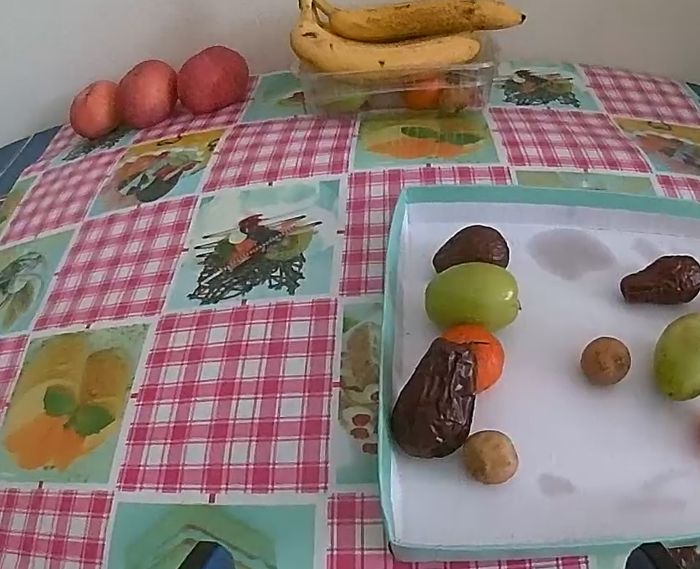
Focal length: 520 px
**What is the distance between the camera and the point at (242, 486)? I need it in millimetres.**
I'd estimate 242mm.

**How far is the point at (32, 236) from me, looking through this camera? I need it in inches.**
I'd estimate 17.4in.

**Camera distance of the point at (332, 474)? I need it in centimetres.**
Maybe 24.1cm.

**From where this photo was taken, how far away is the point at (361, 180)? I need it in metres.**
The depth is 0.393m.

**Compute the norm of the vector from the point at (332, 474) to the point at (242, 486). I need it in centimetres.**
It comes to 4.8cm.

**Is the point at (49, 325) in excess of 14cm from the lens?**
yes

